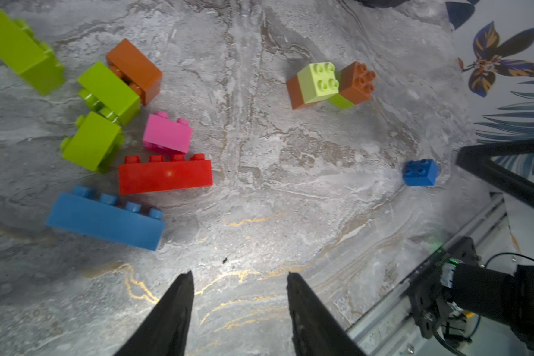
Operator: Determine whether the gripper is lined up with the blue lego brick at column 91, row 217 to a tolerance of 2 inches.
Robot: No.
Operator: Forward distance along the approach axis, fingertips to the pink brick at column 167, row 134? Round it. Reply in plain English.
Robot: The pink brick at column 167, row 134 lies ahead of the gripper tips, along the gripper axis, by 3 inches.
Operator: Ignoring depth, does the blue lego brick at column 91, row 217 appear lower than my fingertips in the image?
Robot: No.
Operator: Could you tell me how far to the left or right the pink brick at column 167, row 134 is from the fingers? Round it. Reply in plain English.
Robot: The lateral shift required before the jaws line up with the pink brick at column 167, row 134 is 2 inches left.
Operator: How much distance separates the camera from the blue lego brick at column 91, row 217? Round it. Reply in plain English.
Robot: From the viewpoint of this photo, the blue lego brick at column 91, row 217 is 5 inches away.
